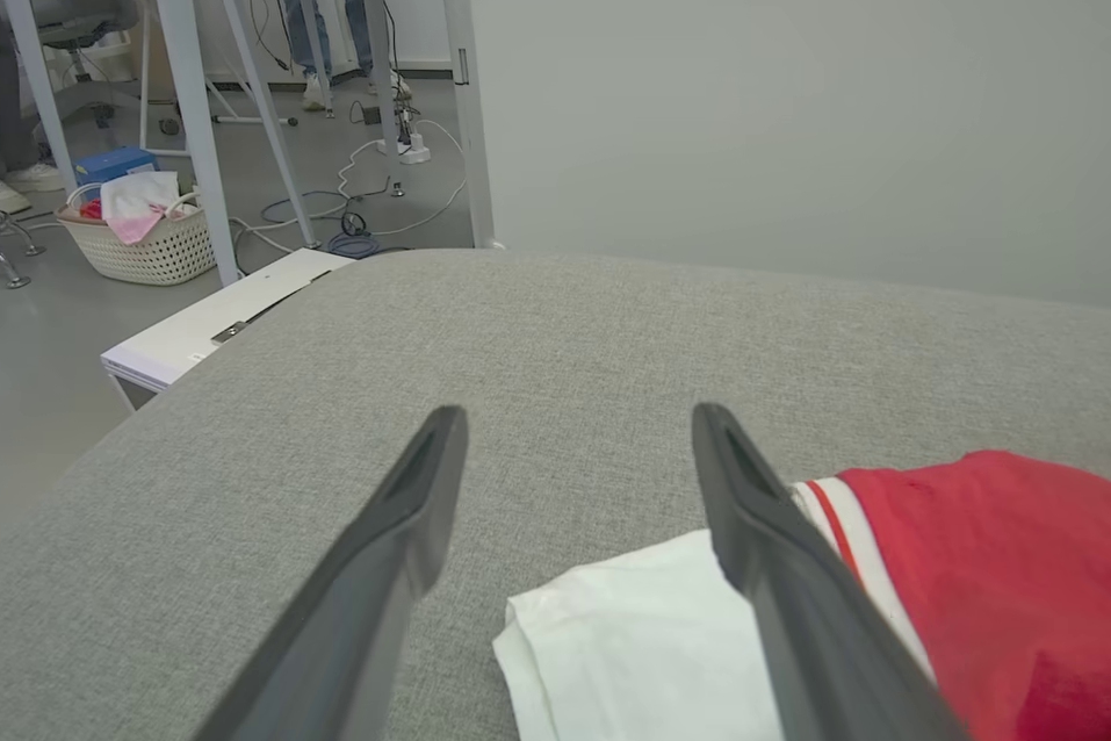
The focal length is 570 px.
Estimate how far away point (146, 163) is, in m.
1.335
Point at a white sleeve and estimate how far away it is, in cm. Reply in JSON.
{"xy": [626, 673], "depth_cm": 16.7}
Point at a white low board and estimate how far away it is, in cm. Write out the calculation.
Location: (207, 324)
Edge pixels: (116, 382), (323, 252)
Size in pixels = √((323 − 116)² + (382 − 252)²) = 244 px
Physical size ≈ 33.7 cm
Distance from the camera = focal length × physical size / size in pixels = 570 × 33.7 / 244 = 78.7 cm
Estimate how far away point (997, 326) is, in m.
0.309
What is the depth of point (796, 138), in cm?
54.0
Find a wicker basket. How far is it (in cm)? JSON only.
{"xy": [157, 259], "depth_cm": 114.4}
